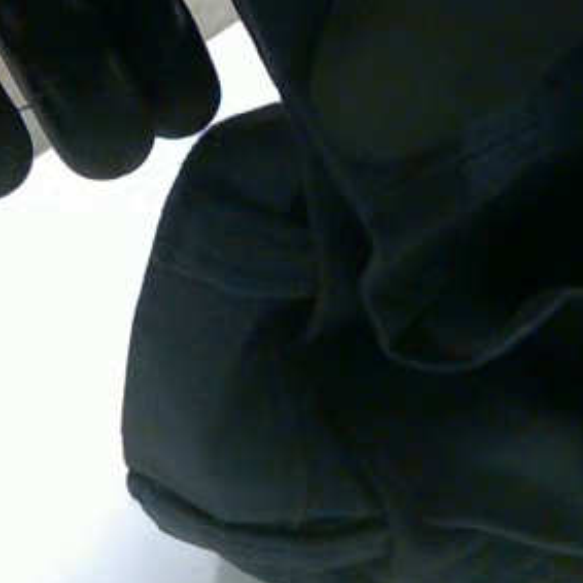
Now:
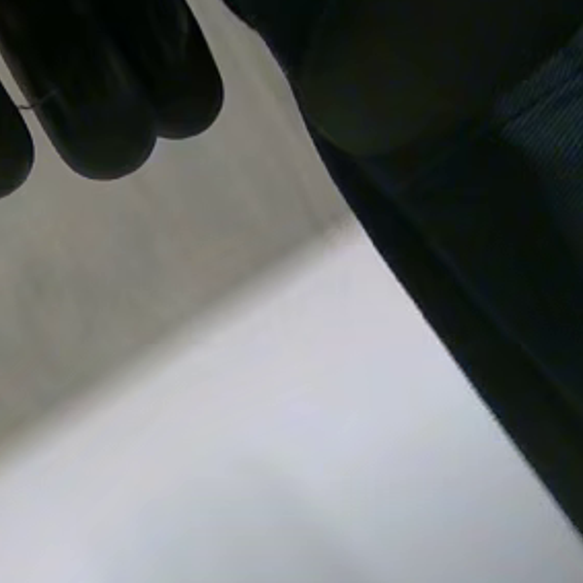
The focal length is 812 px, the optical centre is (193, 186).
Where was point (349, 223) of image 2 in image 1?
hidden
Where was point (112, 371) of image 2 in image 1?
out of view
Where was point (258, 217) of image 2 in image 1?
out of view
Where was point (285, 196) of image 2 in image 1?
out of view
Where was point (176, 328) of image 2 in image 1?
out of view
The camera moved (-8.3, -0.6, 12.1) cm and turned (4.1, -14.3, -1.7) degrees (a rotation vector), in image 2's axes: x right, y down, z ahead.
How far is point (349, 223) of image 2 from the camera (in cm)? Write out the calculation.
In image 1: hidden, so can't triangulate
Estimated depth: about 62.6 cm
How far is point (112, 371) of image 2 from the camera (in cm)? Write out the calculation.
In image 1: out of view, so can't triangulate
Estimated depth: about 58.9 cm
